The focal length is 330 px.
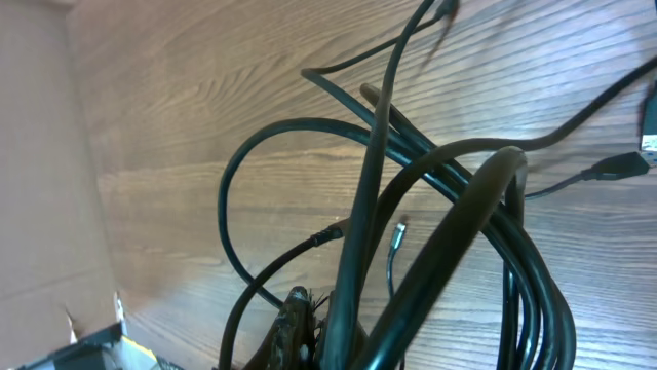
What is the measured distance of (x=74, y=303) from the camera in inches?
31.04

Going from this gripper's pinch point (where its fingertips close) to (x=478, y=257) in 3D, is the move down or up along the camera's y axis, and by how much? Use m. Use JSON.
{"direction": "down", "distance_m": 0.035}

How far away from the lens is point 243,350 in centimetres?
56.4

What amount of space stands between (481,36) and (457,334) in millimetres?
284

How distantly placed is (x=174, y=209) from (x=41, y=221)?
376mm

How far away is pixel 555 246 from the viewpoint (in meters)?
0.275

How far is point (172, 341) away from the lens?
0.717 m

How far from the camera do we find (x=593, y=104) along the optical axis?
246mm

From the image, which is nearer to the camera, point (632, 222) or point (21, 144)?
point (632, 222)

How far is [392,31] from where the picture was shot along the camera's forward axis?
326mm

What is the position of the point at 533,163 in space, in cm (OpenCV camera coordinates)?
(17.2, -1.6, 27.5)

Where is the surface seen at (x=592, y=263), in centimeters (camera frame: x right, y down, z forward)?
(21.2, 6.4, 26.2)

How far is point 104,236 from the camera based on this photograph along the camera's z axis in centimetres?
84.2

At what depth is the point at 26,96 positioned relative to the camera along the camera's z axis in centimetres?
72.3

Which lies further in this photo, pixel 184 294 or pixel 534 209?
pixel 184 294

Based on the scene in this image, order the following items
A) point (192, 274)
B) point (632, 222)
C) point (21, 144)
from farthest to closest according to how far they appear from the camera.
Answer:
point (21, 144)
point (192, 274)
point (632, 222)

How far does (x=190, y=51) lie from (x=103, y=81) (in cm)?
32.9

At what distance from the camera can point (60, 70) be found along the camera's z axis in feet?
2.534

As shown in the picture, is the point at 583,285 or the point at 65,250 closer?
the point at 583,285

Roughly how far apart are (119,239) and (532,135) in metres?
0.861

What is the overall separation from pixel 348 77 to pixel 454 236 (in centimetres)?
32.3

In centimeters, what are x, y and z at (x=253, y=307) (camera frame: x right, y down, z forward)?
(-11.6, 19.8, 52.9)

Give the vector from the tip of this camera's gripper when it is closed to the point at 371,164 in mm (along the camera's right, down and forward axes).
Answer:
(13, -40, 1)

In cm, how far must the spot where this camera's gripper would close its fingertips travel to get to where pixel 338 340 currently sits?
3.0

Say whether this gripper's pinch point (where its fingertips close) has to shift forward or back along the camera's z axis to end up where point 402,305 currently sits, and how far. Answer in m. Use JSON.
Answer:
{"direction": "back", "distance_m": 0.036}

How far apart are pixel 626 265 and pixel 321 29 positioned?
35.2cm

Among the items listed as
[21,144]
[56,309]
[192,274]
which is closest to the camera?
[192,274]
